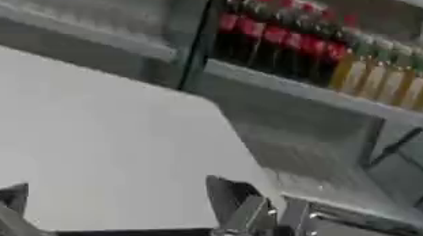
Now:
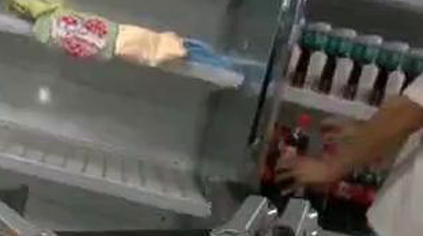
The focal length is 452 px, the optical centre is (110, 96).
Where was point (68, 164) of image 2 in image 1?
[43, 11]
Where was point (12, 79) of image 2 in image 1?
out of view
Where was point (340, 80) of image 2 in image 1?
out of view
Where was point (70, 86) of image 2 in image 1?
out of view
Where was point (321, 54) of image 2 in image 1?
out of view
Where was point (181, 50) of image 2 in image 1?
out of view
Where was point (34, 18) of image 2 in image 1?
out of view
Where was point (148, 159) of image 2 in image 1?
[121, 11]
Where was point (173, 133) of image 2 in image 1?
out of view
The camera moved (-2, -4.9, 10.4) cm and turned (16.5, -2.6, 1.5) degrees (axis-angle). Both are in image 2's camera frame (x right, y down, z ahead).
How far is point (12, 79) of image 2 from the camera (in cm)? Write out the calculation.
Match in image 1: out of view, so can't triangulate
Depth by eye ~ 157.4 cm
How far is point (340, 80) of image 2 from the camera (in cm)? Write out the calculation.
Match in image 1: out of view, so can't triangulate
Depth by eye ~ 123.7 cm
